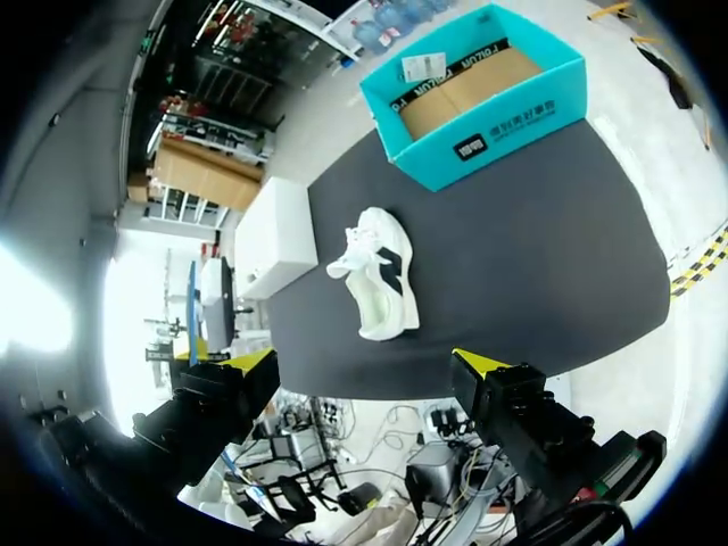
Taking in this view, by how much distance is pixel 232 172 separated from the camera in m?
3.02

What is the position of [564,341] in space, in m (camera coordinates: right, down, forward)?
(0.329, 0.122, 0.283)

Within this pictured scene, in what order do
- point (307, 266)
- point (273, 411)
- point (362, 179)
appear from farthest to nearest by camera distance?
point (273, 411), point (307, 266), point (362, 179)

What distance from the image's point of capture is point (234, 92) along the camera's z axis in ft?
10.80

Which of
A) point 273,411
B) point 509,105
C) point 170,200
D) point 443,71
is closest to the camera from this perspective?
point 509,105

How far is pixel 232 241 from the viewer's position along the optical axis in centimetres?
399.8

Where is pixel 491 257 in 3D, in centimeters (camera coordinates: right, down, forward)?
(22.7, -1.9, 39.2)

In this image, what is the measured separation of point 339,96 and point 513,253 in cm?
271.1

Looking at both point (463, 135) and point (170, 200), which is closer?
point (463, 135)

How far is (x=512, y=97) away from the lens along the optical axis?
0.776 ft

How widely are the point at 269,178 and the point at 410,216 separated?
3.22 meters

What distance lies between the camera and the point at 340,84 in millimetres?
2236

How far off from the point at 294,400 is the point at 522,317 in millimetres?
2200

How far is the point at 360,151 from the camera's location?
65.2 centimetres

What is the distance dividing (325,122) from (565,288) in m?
2.71

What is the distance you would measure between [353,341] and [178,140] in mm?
3609

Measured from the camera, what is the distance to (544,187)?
325mm

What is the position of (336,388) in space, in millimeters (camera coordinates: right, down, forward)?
(-86, 348, 634)

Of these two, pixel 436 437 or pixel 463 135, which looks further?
pixel 436 437

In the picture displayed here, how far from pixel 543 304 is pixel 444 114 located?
0.46 meters

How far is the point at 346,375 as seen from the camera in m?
0.61

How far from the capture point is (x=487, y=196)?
402 millimetres

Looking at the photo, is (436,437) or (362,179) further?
(436,437)
